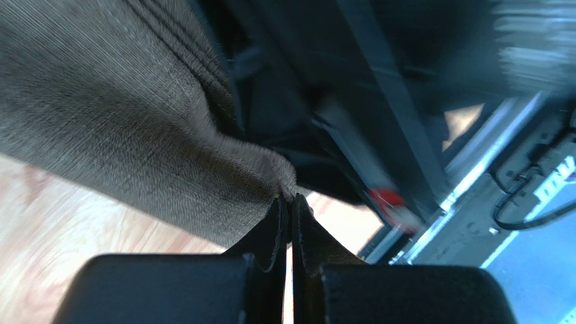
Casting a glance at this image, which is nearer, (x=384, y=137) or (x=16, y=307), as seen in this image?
(x=384, y=137)

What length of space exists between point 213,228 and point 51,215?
7.7cm

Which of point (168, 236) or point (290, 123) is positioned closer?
point (290, 123)

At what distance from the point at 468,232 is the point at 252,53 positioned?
0.910 ft

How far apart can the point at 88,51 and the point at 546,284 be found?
1.788 feet

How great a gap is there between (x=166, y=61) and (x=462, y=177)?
23.3 cm

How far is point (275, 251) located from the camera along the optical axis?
0.257 ft

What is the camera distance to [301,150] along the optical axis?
0.106 metres

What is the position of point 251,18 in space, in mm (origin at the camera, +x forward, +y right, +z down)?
(58, -8, -29)

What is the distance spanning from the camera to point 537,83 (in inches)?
1.95

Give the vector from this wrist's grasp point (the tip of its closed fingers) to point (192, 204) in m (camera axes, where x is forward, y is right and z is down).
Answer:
(0.008, -0.053, 0.003)

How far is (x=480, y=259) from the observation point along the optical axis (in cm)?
29.6

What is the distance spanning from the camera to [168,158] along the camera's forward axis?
0.145 m

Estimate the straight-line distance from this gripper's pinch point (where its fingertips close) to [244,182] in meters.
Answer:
0.030

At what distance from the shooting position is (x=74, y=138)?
0.127 m

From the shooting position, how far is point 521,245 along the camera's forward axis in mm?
317

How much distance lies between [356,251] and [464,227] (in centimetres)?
11.3

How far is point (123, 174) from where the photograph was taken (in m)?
0.140

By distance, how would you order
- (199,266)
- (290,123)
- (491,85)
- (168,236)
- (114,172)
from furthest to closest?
(168,236) → (114,172) → (290,123) → (491,85) → (199,266)

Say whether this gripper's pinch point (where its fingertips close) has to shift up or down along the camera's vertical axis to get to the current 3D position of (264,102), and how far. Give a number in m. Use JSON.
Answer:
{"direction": "up", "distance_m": 0.040}

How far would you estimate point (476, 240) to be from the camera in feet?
0.917

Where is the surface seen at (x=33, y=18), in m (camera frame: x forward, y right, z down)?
(0.109, -0.097, -0.055)

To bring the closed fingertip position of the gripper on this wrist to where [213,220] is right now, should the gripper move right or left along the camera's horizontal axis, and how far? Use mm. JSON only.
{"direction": "left", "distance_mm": 44}

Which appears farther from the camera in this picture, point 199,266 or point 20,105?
point 20,105

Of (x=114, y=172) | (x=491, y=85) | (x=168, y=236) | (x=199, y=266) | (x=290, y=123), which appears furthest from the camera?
(x=168, y=236)

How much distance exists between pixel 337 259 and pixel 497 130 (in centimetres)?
22.7

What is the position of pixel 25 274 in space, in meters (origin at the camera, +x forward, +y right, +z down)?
(0.147, -0.135, 0.056)
